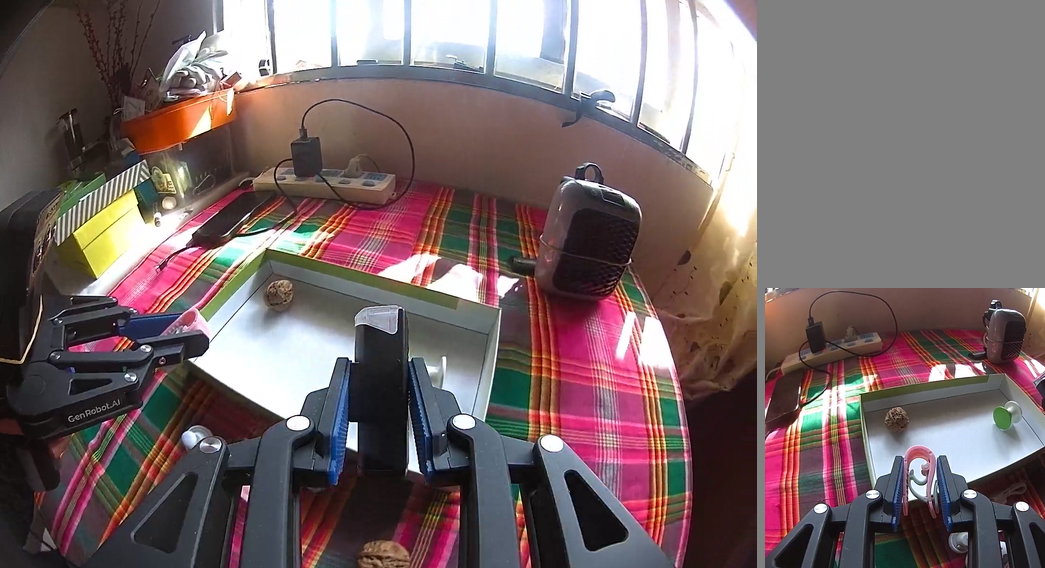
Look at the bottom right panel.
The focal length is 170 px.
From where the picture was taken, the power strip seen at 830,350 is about 33.5 centimeters away.
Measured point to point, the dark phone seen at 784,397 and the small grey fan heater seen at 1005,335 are 45.2 centimeters apart.
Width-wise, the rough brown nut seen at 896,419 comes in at 2.9 centimeters.
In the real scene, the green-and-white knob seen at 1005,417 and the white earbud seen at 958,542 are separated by 16.6 centimeters, point to point.
